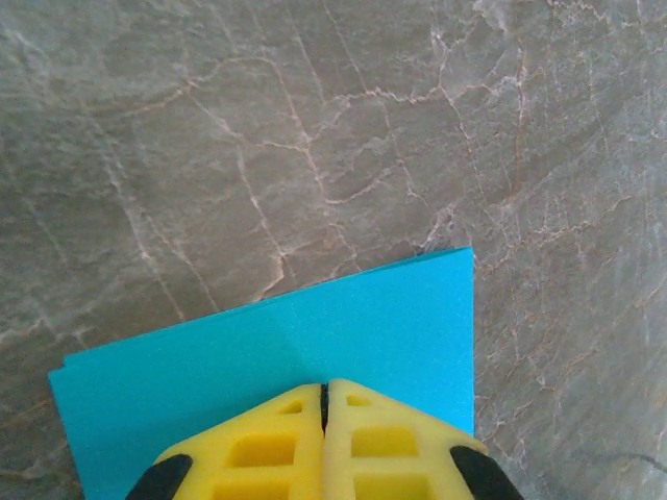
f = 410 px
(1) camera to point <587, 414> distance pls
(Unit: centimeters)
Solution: 17
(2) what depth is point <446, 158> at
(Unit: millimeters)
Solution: 104
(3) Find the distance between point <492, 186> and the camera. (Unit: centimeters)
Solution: 12
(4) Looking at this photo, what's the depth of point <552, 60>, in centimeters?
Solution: 12
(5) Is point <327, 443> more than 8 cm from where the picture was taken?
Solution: Nope
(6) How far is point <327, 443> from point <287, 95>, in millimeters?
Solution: 62
